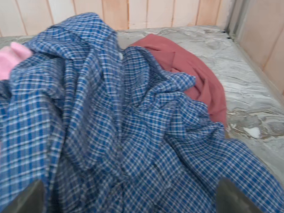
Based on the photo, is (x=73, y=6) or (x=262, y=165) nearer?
(x=262, y=165)

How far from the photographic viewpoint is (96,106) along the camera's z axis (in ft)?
0.664

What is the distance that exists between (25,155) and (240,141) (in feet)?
0.710

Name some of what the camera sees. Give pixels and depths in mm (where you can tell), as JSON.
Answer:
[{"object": "dusty rose cloth", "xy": [192, 72]}, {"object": "blue checked shirt", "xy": [104, 116], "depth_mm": 198}]

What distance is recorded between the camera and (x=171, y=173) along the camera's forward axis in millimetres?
222

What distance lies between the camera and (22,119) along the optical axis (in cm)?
13.8

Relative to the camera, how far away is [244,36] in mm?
526

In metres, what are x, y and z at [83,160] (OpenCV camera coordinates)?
(-0.049, 0.041, 0.175)

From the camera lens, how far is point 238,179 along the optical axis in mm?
221

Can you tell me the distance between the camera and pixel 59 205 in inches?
6.45

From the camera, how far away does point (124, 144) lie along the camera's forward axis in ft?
0.707

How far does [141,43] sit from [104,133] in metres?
0.280

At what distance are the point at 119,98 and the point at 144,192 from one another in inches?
3.47

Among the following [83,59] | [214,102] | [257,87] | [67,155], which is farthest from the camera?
[257,87]

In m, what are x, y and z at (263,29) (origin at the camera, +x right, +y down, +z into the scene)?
(0.276, -0.166, 0.460)

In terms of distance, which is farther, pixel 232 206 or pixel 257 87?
pixel 257 87

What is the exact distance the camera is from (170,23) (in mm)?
536
